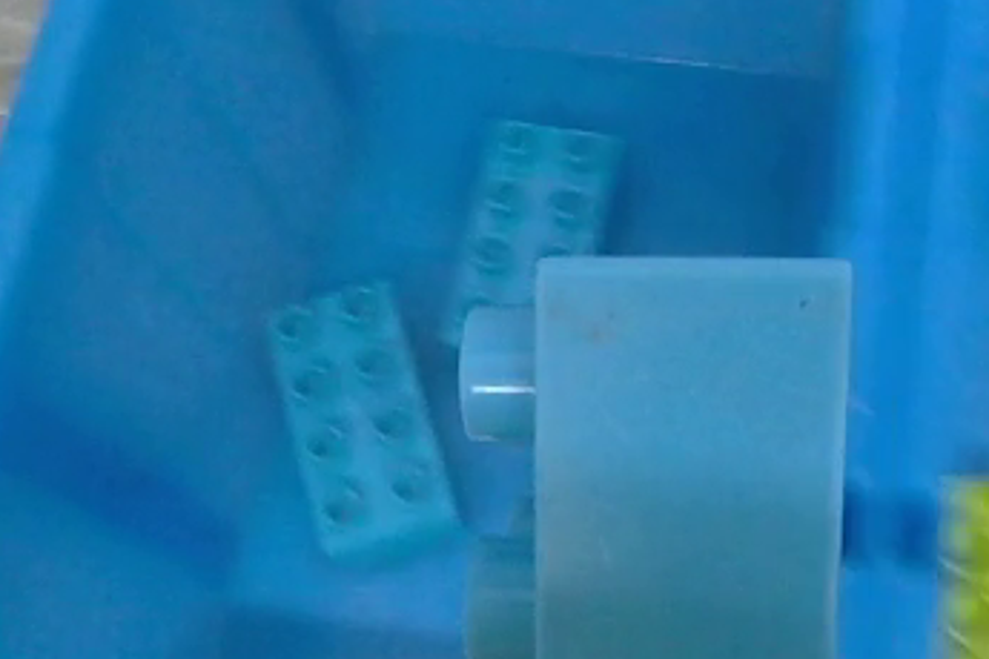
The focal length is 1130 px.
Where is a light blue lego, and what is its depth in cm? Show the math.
Position in the image: (365, 445)
Edges: (322, 297), (397, 556)
Apparent size = sqrt((397 - 322)^2 + (556 - 297)^2) = 270 px
Physical size: about 6.6 cm
Distance = focal length * physical size / apparent size = 1130 * 6.6 / 270 = 27.6 cm
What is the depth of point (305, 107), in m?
0.279
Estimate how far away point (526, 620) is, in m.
0.070
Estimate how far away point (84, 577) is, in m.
0.212
